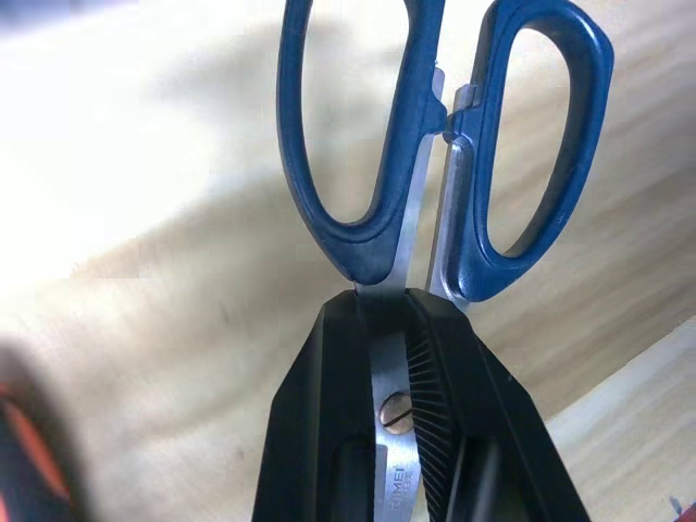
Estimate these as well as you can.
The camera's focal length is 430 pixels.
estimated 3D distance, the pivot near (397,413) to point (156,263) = 107 mm
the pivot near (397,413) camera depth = 95 mm
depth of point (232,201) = 166 mm
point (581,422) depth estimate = 177 mm
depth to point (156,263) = 157 mm
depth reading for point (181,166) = 167 mm
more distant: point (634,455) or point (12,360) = point (634,455)
